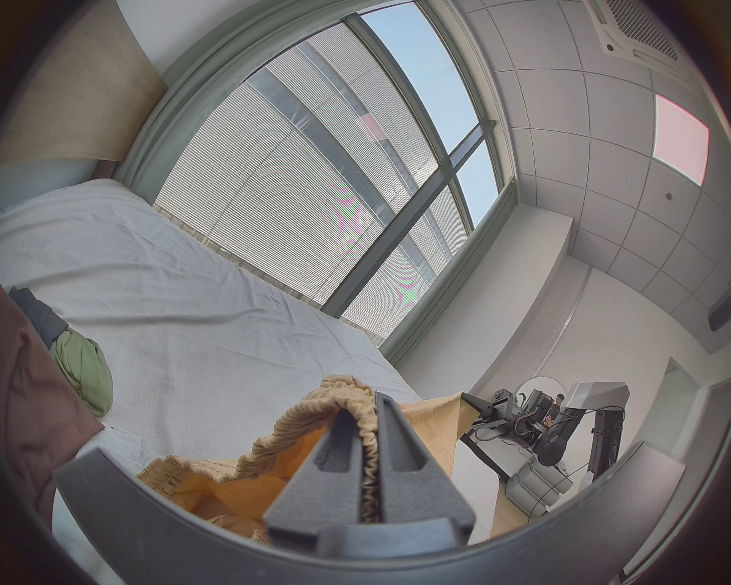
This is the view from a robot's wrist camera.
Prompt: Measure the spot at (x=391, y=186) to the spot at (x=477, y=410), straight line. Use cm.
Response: The Euclidean distance from the spot at (x=391, y=186) to the spot at (x=477, y=410) measures 151.8 centimetres.

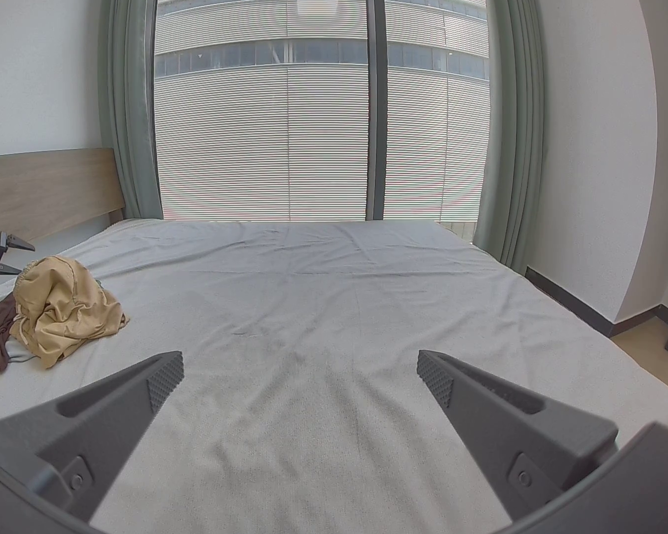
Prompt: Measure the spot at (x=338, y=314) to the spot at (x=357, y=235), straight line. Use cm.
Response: The Euclidean distance from the spot at (x=338, y=314) to the spot at (x=357, y=235) measures 64.7 centimetres.

